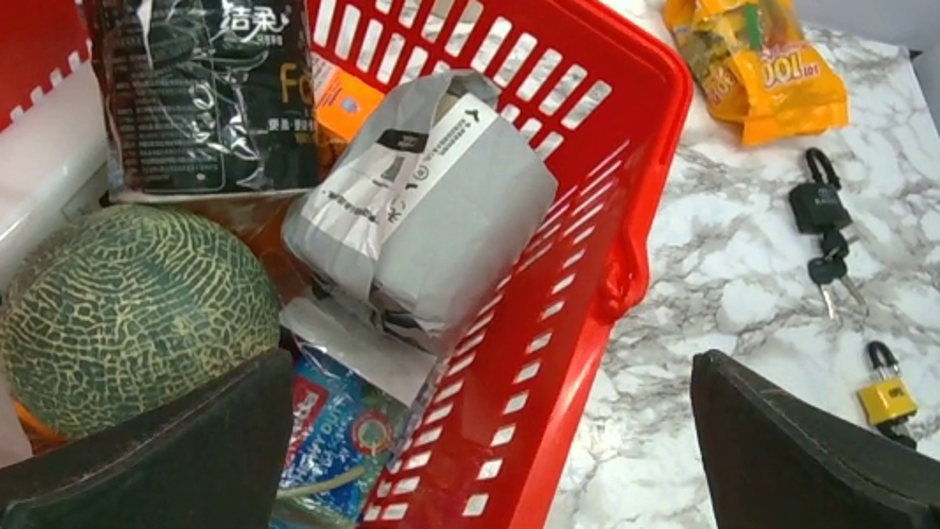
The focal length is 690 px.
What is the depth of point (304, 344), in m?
0.386
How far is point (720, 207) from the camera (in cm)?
67.7
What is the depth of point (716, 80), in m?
0.700
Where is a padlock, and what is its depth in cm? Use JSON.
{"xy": [889, 404], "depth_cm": 62.9}
